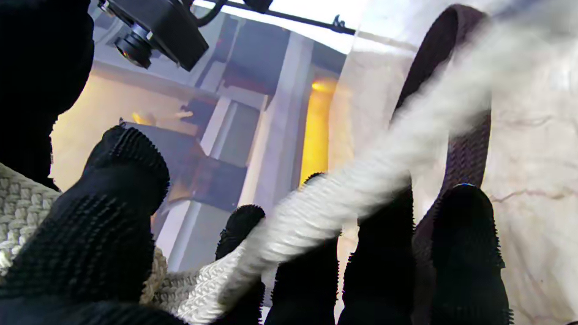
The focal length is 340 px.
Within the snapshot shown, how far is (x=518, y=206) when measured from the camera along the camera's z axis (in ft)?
0.63

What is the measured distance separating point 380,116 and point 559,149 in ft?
1.01

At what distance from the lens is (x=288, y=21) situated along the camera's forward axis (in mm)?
977

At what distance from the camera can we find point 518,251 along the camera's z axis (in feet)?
0.60

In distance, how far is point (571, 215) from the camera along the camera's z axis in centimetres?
15.8

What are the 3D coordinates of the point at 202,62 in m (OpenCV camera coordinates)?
(-0.217, -0.251, 0.863)

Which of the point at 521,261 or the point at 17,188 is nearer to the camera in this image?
the point at 17,188

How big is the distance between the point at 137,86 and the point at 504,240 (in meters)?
0.73

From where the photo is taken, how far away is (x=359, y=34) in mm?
726

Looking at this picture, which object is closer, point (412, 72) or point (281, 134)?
point (412, 72)

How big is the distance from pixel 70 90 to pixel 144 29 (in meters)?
0.07

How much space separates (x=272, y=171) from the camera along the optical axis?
678 millimetres

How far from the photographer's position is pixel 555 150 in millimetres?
177

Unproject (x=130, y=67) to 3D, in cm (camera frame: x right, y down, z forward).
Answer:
(-35.7, -21.3, 76.5)

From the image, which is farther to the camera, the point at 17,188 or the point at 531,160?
the point at 531,160

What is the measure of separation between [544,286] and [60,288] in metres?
0.20

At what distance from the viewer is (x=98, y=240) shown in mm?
63
